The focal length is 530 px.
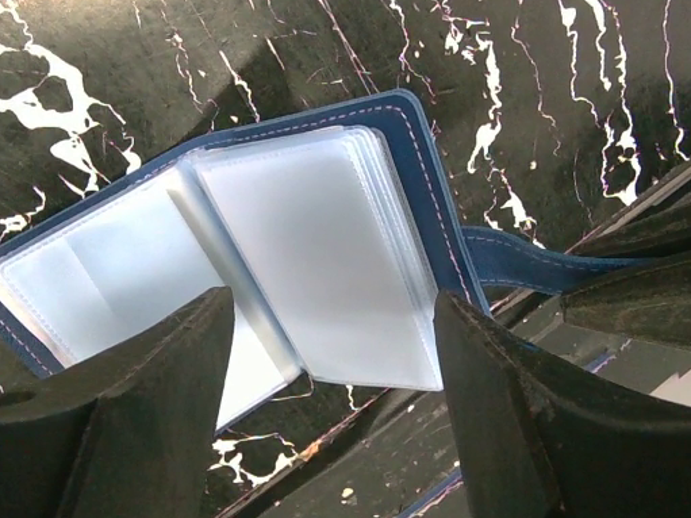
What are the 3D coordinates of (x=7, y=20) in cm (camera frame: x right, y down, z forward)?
(-9.1, -6.4, 13.7)

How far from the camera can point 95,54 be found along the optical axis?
148mm

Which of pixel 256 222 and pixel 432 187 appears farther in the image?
pixel 256 222

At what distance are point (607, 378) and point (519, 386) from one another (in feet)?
0.86

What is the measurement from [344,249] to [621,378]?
24.1cm

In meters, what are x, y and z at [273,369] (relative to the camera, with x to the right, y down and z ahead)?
(-0.027, 0.042, 0.204)

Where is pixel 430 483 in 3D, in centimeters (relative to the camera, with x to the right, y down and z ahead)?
(4.5, 11.9, 28.5)

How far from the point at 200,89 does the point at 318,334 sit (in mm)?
89

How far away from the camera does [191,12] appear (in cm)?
15.3

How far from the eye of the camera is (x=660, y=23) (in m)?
0.23

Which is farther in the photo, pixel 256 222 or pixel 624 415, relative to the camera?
pixel 256 222

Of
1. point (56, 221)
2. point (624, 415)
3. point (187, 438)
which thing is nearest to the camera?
point (624, 415)

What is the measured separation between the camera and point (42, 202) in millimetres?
157

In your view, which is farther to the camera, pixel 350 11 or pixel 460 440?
pixel 350 11

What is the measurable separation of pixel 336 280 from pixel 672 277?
9.0 centimetres

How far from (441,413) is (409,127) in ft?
0.60

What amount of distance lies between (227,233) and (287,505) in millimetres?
146

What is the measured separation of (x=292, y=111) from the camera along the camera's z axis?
177 millimetres

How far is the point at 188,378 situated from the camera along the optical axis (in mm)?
105

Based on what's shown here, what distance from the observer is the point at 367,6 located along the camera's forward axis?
0.567 feet

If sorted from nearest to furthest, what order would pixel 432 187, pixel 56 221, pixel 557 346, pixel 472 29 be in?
pixel 432 187
pixel 56 221
pixel 472 29
pixel 557 346

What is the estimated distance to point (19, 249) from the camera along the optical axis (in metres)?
0.16

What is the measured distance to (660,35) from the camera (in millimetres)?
228
